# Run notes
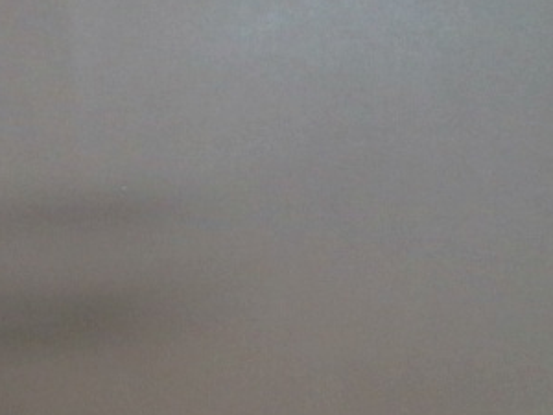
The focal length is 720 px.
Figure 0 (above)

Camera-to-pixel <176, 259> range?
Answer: 0.628 meters.
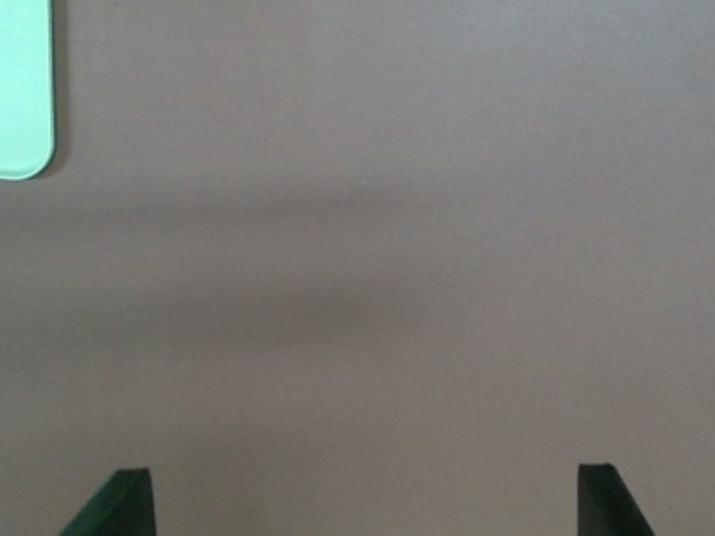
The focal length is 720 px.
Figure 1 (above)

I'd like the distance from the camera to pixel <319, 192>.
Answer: 0.627 meters.
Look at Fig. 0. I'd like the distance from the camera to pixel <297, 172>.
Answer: 0.626 meters.
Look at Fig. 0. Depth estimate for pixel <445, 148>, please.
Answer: 0.635 meters.
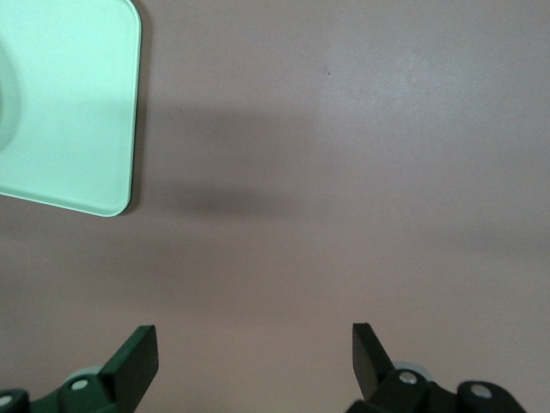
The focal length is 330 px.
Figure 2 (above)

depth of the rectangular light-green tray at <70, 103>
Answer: 0.403 meters.
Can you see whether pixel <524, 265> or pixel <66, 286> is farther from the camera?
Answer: Pixel <66, 286>.
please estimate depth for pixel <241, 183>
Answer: 0.419 meters.
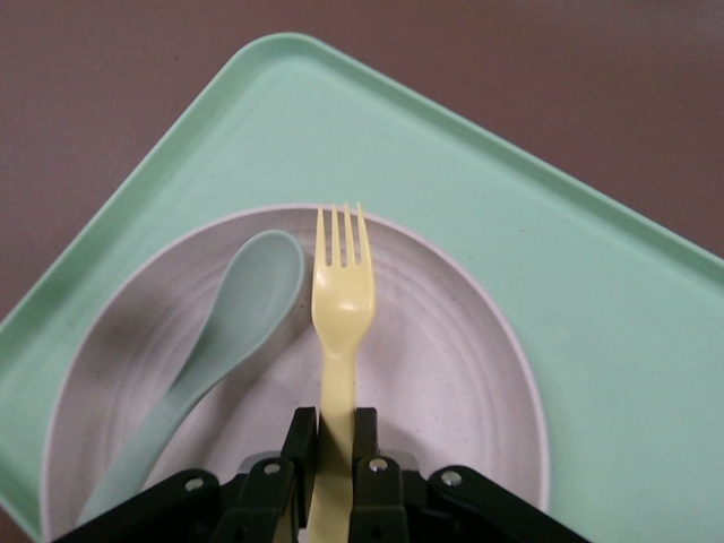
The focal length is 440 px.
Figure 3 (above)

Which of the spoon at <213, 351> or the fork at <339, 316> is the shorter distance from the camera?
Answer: The fork.
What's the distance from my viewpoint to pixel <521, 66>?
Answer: 0.236 meters.
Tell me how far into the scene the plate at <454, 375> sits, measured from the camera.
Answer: 0.193 meters.
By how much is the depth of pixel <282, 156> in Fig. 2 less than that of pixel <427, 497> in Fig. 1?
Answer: 0.288 meters.
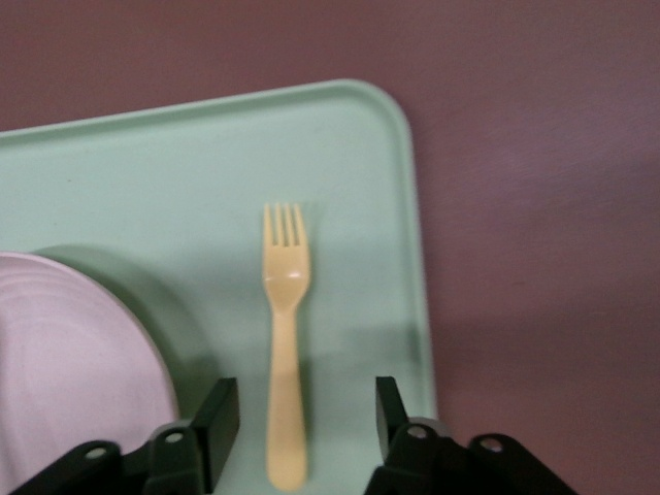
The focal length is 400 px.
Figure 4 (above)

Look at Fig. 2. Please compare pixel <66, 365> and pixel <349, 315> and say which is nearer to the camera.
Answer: Pixel <349, 315>.
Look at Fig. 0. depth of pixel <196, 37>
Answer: 0.597 meters.
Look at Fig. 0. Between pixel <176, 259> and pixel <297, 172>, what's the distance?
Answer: 0.131 meters.
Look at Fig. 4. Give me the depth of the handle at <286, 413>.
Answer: 0.213 meters.
